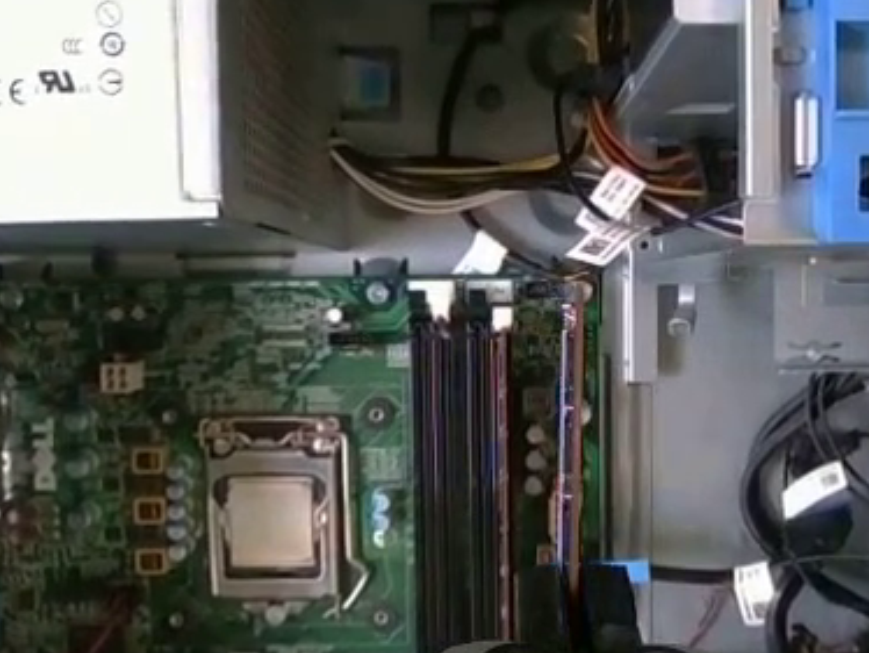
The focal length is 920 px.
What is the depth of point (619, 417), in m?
0.344
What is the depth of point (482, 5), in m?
0.332
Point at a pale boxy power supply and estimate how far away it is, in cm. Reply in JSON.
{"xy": [38, 26], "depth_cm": 18.3}
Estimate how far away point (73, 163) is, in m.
0.185
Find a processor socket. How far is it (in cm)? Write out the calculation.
Location: (279, 514)
Edges: (274, 416), (290, 599)
Size in the image = √((290 - 274)² + (599 - 416)²) = 184 px
True size ≈ 6.7 cm
Depth = focal length · true size / size in the image = 920 · 6.7 / 184 = 33.5 cm
